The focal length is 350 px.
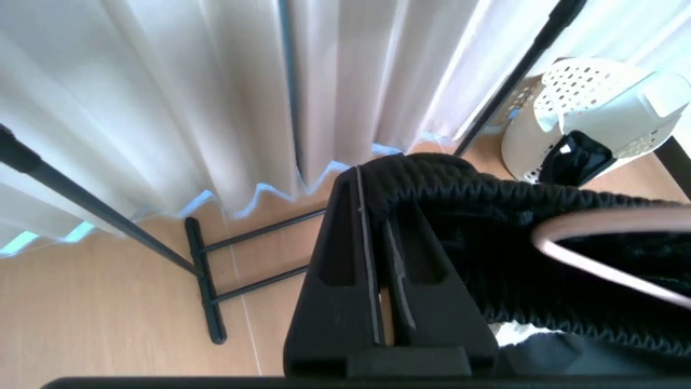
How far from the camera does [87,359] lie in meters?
1.061

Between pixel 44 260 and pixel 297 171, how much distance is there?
2.955 ft

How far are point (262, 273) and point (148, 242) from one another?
1.602ft

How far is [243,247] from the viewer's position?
3.931 ft

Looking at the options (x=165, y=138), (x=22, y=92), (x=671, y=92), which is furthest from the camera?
(x=671, y=92)

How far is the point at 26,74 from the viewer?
23.86 inches

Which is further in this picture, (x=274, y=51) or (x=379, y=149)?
(x=379, y=149)

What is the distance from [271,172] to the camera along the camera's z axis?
1159 millimetres

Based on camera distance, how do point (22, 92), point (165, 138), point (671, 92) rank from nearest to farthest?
point (22, 92) < point (165, 138) < point (671, 92)

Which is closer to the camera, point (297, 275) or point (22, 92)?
point (22, 92)

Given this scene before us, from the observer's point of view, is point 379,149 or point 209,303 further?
point 379,149

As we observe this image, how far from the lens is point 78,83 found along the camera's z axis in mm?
648

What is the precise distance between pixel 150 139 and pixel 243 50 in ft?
1.166

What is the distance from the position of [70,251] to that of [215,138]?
75.1 cm

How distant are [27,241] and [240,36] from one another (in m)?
1.107

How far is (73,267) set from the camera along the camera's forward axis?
1.169m

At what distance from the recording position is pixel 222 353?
1076mm

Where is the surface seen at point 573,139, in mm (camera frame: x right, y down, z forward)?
(663, -160, 1000)

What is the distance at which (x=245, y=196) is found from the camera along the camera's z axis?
121.2 cm

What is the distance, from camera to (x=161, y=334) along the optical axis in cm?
109.7

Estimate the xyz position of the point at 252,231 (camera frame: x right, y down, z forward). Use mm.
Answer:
(-308, 123, 1214)

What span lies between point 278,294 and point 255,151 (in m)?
0.466

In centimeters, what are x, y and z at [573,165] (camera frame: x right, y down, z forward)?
(67.6, -8.8, 102.1)
